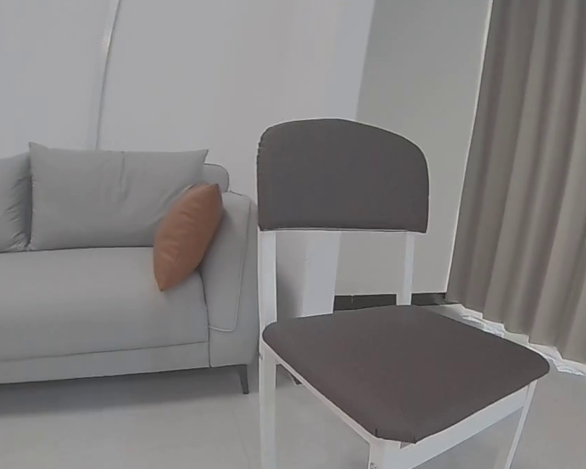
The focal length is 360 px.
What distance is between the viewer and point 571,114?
145.0cm

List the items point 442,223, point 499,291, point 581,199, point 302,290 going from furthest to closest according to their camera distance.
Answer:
1. point 442,223
2. point 499,291
3. point 581,199
4. point 302,290

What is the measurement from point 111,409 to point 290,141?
98.2cm

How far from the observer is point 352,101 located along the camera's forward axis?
3.772 feet

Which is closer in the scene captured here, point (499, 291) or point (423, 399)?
point (423, 399)

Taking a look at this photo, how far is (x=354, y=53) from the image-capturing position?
3.692ft

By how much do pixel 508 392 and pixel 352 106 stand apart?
985mm

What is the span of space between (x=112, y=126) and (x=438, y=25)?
6.006ft

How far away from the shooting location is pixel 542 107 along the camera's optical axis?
1631 millimetres

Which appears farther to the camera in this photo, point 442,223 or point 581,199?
point 442,223

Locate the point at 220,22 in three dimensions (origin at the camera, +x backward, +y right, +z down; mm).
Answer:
(-1658, -378, -988)

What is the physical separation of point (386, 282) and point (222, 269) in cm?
133.2

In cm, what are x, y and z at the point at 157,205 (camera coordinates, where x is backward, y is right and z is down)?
(-145.7, -53.2, -12.3)

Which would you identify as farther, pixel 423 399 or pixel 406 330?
pixel 406 330

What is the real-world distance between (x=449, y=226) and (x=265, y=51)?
147.0 cm

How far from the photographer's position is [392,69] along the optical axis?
1956mm

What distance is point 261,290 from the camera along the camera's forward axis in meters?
0.666

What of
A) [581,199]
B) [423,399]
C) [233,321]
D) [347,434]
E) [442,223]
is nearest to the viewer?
[423,399]

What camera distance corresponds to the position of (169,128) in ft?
5.524

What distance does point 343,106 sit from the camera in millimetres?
1143

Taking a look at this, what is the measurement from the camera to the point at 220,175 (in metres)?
1.673

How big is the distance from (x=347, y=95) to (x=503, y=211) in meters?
1.293

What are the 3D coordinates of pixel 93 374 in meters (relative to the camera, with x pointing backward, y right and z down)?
(-0.997, -0.613, 0.377)
